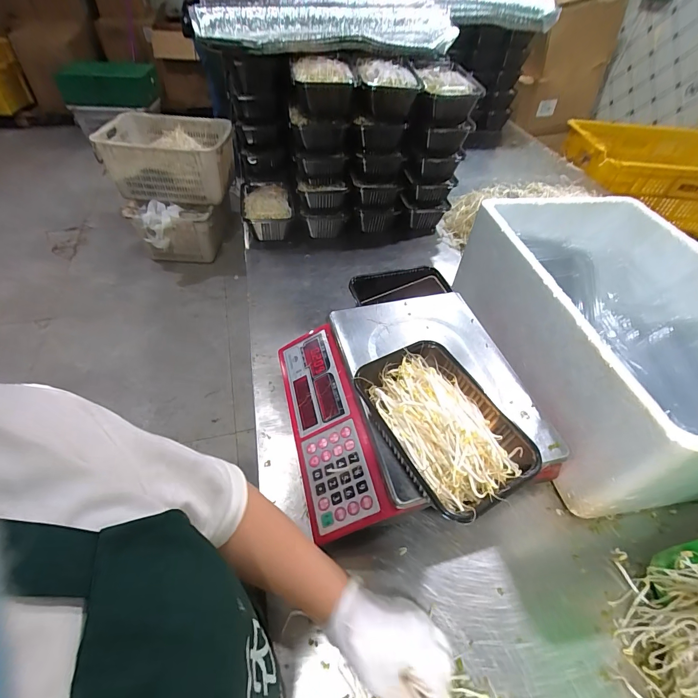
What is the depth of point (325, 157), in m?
0.727
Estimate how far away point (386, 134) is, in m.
0.758
